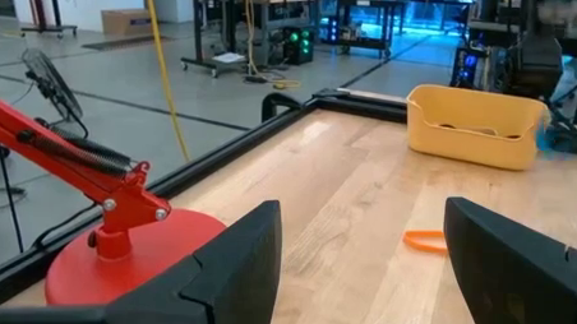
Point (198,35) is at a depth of 4.676 m.
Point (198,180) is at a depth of 0.518 m.
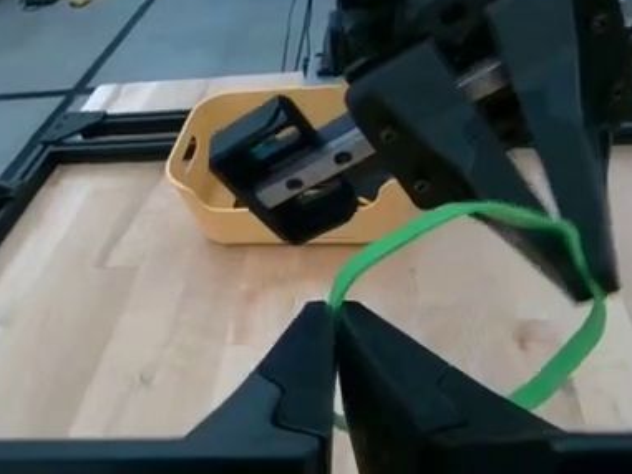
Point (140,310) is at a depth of 0.426 m.
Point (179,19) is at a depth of 3.127 m.
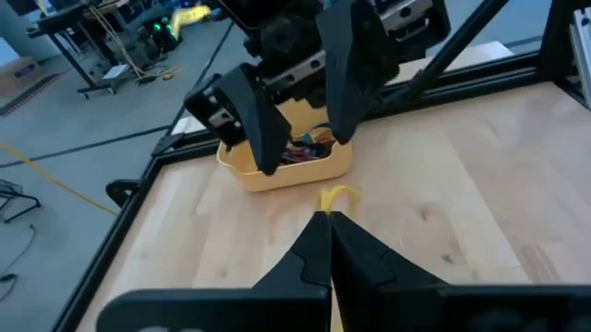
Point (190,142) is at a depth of 0.631 m.
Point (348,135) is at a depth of 0.145 m.
